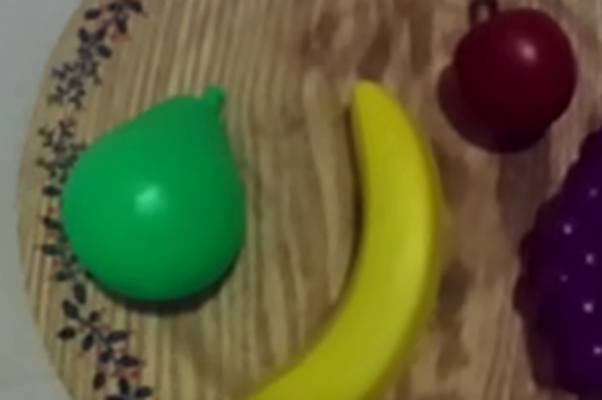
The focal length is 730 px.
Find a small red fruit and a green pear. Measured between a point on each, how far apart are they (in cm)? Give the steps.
Small red fruit: at (516, 70), depth ~ 24.3 cm
Green pear: at (152, 208), depth ~ 24.6 cm
Difference in the image plane ~ 14.4 cm
Depth difference = 24.6 - 24.3 = 0.3 cm
Total distance = sqrt(difference in the image plane**2 + depth difference**2) = sqrt(14.4**2 + 0.3**2) = 14.4 cm
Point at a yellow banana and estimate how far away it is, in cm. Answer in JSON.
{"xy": [371, 283], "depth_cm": 26.0}
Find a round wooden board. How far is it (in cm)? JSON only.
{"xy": [305, 32], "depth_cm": 30.3}
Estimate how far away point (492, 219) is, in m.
0.29
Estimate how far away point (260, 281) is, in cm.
30.0
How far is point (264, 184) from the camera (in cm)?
30.3
